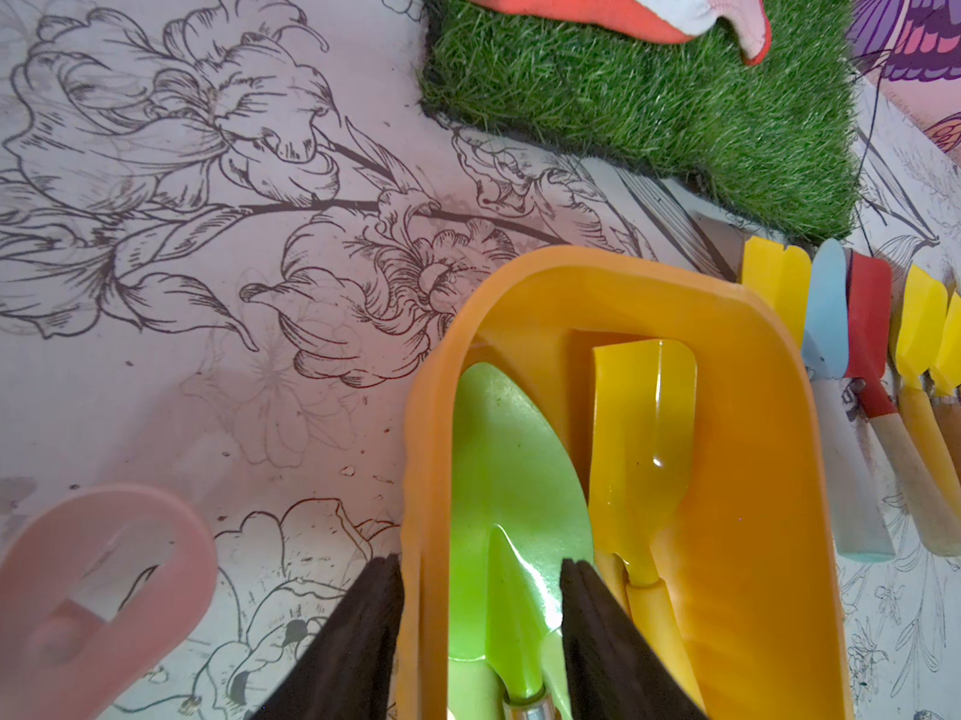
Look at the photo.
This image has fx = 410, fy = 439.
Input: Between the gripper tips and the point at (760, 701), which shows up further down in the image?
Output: the point at (760, 701)
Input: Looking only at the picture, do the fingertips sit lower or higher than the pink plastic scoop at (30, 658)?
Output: higher
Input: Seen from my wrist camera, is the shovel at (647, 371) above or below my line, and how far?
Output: 0.4 inches up
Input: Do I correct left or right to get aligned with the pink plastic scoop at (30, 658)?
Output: left
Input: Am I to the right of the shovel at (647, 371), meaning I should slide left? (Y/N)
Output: N
